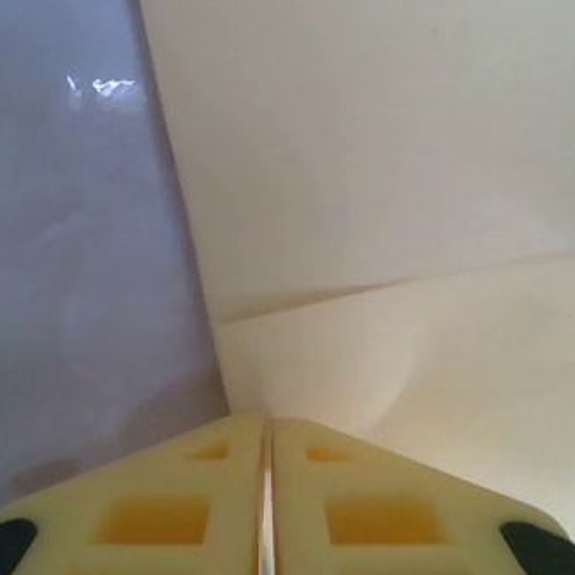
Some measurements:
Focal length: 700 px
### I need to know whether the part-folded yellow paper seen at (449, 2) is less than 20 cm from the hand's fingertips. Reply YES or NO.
YES

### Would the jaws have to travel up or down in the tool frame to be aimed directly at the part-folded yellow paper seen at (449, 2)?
up

